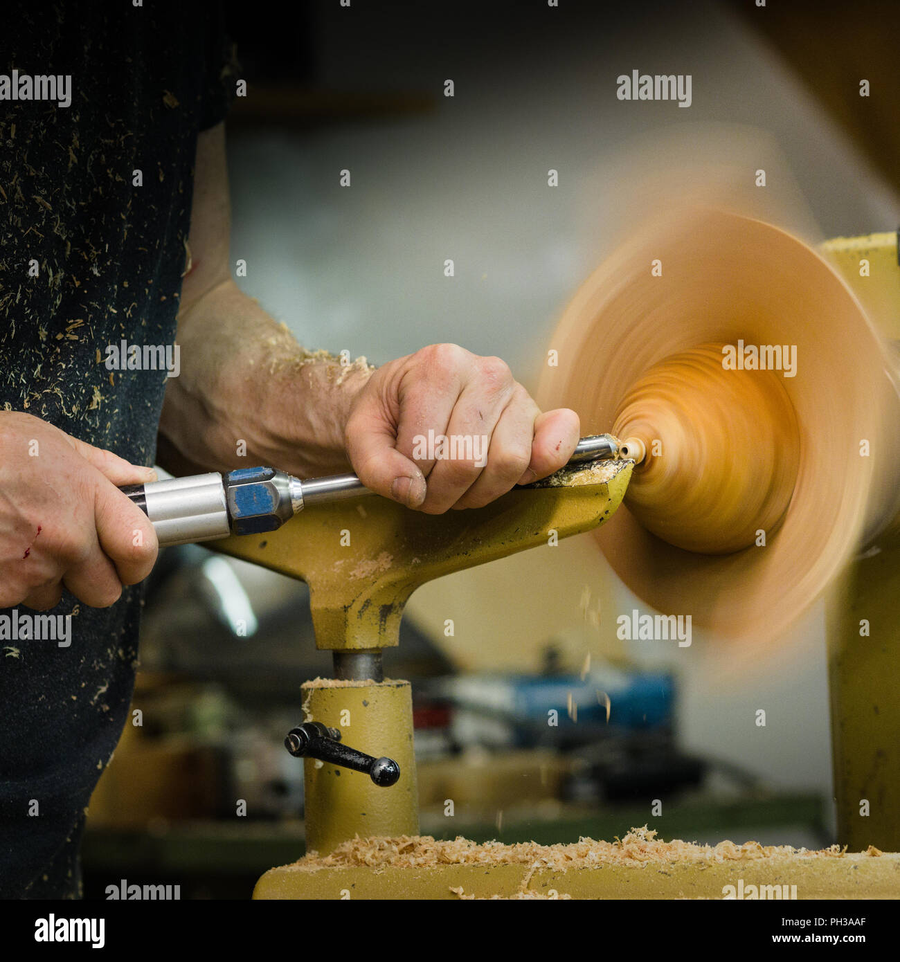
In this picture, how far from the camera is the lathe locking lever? 72.9 cm.
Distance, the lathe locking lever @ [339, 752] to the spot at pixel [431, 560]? 12.6 cm.
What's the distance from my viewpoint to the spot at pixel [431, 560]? 78.7 cm.
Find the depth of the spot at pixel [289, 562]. 81.3 cm.
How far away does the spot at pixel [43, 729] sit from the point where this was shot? 84.8 cm.
